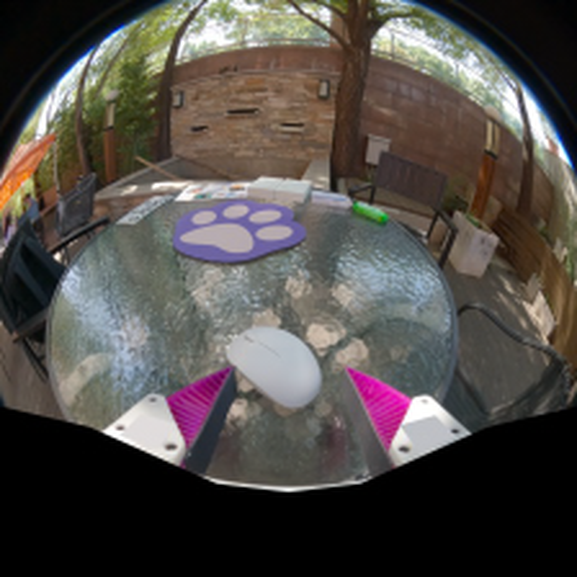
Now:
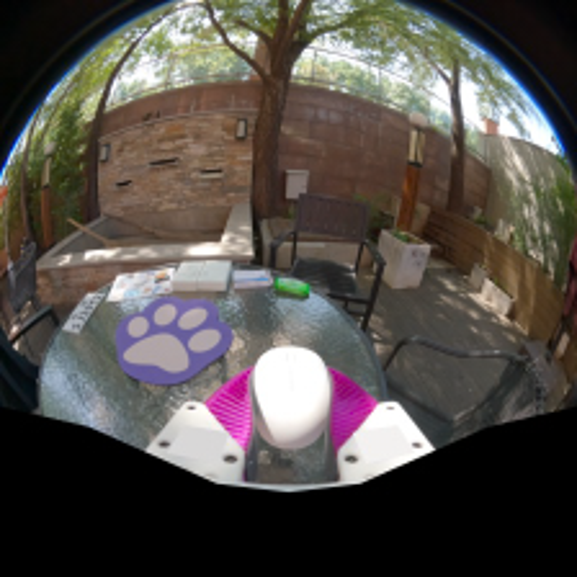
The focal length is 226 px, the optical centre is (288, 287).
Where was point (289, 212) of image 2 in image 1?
[368, 176]
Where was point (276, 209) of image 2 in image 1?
[355, 171]
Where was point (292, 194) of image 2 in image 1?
[372, 158]
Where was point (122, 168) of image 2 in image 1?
[197, 114]
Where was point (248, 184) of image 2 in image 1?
[329, 141]
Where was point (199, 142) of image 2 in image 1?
[280, 97]
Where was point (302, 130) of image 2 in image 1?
[385, 100]
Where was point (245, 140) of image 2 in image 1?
[328, 100]
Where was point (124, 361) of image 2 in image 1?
[181, 242]
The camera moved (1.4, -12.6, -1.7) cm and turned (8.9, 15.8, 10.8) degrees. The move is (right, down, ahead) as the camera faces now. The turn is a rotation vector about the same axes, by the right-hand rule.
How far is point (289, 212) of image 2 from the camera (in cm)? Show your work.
In image 1: (368, 176)
Lens distortion: too large to triangulate
Depth by eye ≈ 339.3 cm
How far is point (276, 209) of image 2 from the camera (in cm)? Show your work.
In image 1: (355, 171)
Lens distortion: too large to triangulate
Depth by eye ≈ 330.2 cm
